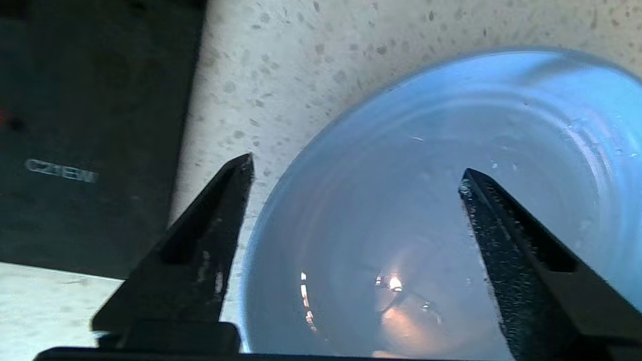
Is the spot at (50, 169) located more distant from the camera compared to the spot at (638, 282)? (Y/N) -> N
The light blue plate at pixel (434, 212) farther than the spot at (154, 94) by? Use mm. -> 37mm
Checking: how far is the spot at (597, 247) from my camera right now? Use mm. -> 168mm
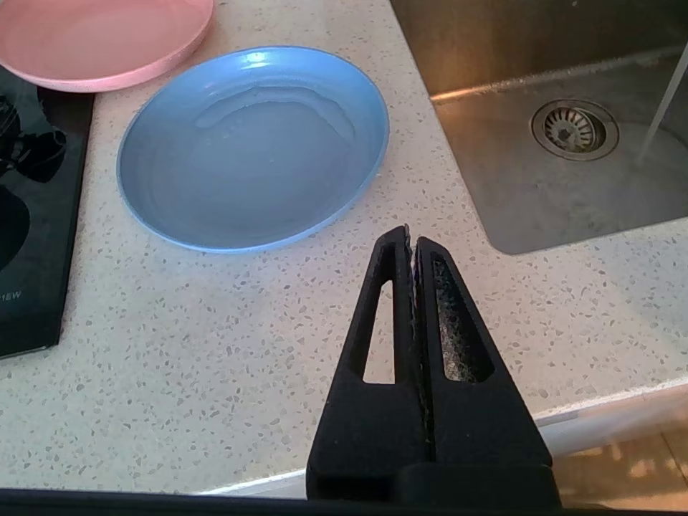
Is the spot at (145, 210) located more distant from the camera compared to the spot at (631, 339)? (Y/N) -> Y
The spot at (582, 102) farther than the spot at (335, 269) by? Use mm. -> 372mm
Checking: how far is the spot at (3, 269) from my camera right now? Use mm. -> 336mm
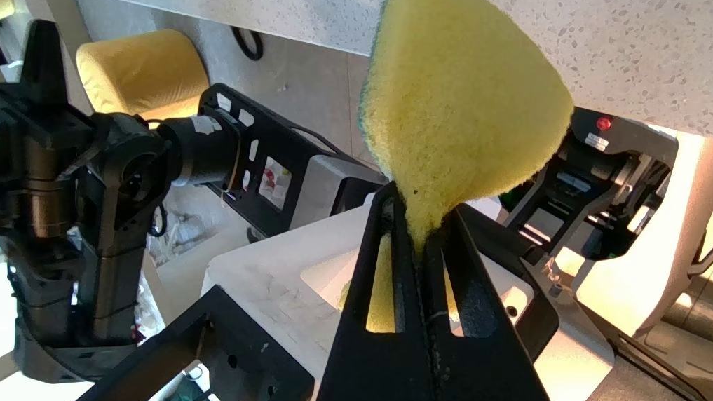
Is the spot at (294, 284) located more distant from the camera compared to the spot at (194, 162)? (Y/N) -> N
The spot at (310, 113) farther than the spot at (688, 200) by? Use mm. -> 1031mm
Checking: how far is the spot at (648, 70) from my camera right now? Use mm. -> 254mm
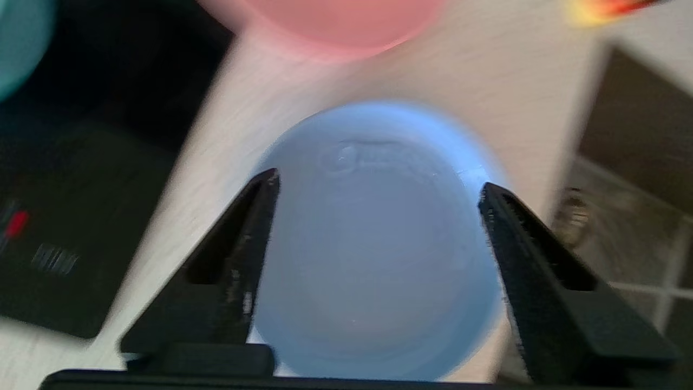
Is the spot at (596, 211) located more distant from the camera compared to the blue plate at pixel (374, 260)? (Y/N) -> Y
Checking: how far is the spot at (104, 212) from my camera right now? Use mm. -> 216mm
